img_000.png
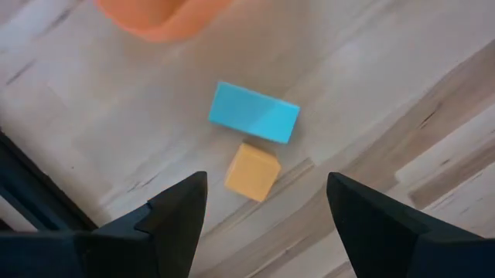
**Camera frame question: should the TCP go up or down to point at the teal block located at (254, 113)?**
Up

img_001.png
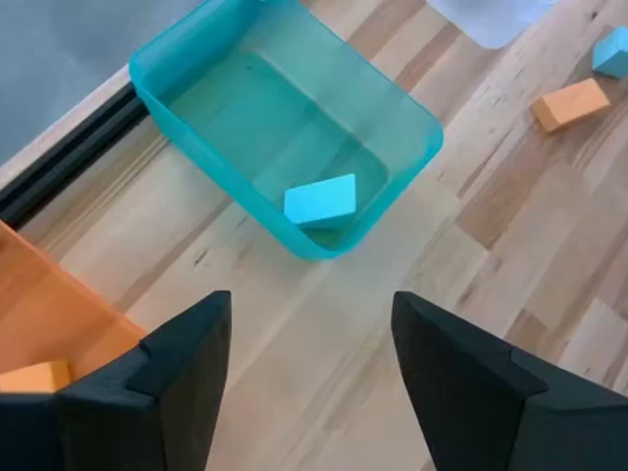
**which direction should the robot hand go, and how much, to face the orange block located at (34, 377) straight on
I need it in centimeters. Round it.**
15 cm to the left / 10 cm down

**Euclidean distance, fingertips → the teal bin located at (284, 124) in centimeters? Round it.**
Around 25 cm

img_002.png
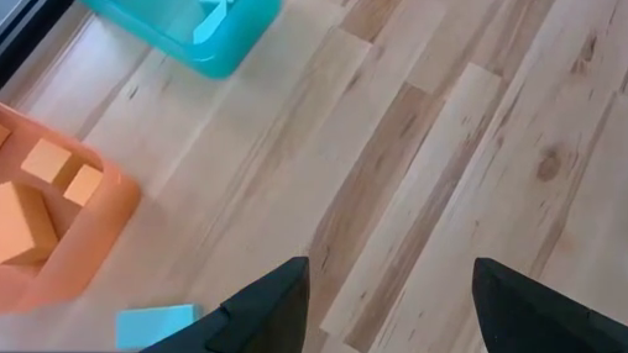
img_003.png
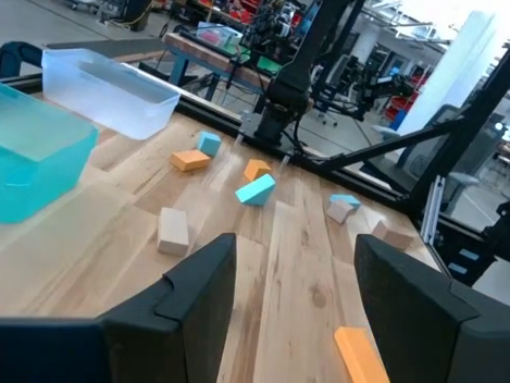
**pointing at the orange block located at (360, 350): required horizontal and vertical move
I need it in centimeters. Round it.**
8 cm to the right / 20 cm down

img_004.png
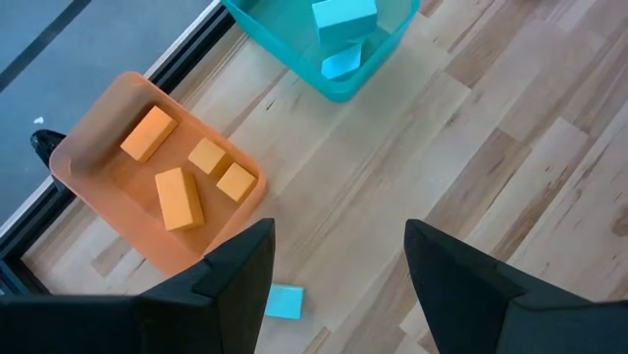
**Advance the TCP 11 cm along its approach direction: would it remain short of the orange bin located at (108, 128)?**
Yes

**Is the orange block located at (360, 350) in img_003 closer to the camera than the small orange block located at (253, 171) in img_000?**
No

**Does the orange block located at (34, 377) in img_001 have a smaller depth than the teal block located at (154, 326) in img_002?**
Yes

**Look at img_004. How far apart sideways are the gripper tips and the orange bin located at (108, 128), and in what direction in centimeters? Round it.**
23 cm to the left

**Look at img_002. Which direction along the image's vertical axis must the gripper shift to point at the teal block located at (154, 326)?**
Down

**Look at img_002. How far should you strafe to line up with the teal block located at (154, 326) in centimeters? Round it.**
17 cm to the left

